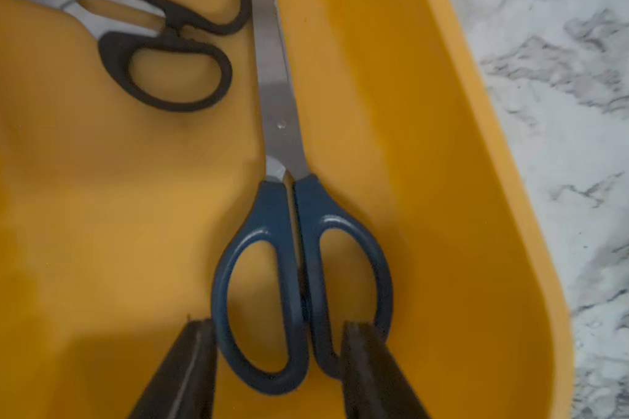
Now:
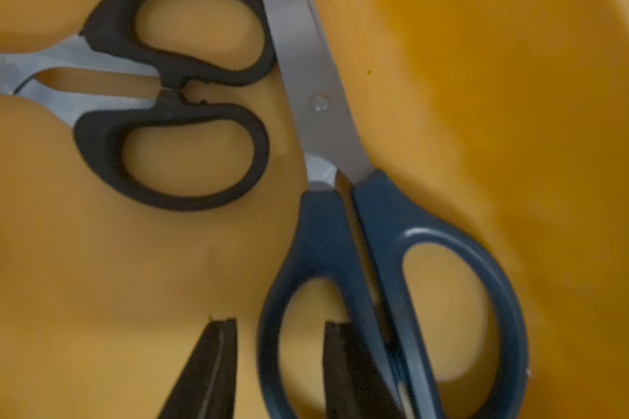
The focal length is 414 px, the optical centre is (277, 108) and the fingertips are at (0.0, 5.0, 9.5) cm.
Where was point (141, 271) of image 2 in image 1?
[133, 151]
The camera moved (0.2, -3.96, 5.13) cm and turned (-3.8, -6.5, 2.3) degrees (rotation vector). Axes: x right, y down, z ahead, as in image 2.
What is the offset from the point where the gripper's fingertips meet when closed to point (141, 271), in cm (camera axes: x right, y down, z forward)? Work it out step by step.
Same point in image 1: (133, 151)
Lens distortion: small
Corrected for the turn = (133, 151) rotated by (3.8, 6.5, -2.3) degrees = (186, 127)
Parallax in y = 127 - 271 = -144 px
Pixels from centre = 127 - 108 = 19 px
Depth = (focal length × move down - pixels from centre × move ahead) / parallax = (414 × (-3.96) - 19 × 5.13) / (-144) = (-1639.44 - 97.47) / (-144) = -1736.91 / (-144) = 12.1 cm
Right of the camera ≈ -4.0 cm
Down from the camera ≈ 4.5 cm
Offset = (right, down, depth) - fingertips = (-4.0, 4.5, 12.1) - (0.0, 5.0, 9.5) = (-4.0, -0.5, 2.6) cm
Would the fingertips close on that exact spot? no
